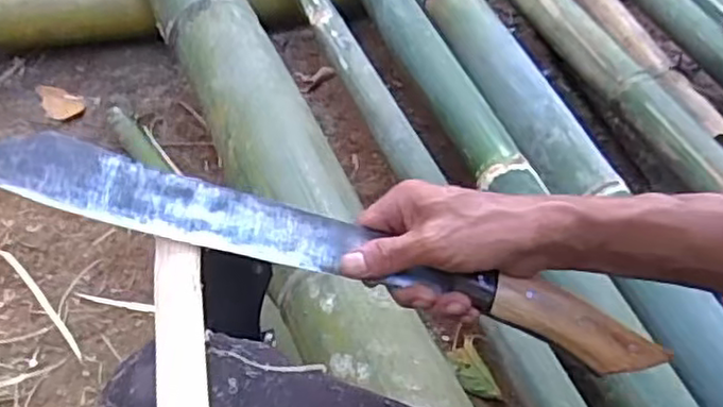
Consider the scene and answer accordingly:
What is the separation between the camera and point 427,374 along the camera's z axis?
2.045ft

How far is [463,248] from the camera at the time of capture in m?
0.420

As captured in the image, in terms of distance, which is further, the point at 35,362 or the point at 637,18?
the point at 637,18

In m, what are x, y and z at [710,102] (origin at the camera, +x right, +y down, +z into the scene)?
(0.540, -0.154, 1.139)

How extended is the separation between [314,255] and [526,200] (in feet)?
0.434

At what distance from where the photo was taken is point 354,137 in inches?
44.92

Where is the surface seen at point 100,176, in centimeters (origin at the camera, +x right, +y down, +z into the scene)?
(-16.1, -1.6, 43.9)

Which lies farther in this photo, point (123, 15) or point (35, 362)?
point (123, 15)

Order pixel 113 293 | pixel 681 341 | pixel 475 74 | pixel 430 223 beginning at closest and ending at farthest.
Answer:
1. pixel 430 223
2. pixel 681 341
3. pixel 113 293
4. pixel 475 74

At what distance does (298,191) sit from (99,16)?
60.5 centimetres

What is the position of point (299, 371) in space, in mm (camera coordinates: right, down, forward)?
(-39, 106, 442)

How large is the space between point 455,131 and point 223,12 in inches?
13.76

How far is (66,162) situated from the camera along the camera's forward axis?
1.432 feet

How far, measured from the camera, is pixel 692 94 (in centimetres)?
116.0

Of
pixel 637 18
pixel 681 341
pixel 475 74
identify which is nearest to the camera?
pixel 681 341

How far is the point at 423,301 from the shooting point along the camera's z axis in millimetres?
442

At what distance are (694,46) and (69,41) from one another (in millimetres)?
984

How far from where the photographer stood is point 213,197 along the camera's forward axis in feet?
1.469

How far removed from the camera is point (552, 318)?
0.447 m

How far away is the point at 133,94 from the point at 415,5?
48.0cm

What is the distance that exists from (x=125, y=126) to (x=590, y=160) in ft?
2.195

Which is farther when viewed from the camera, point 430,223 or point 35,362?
point 35,362

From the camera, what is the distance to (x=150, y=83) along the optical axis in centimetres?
120.5
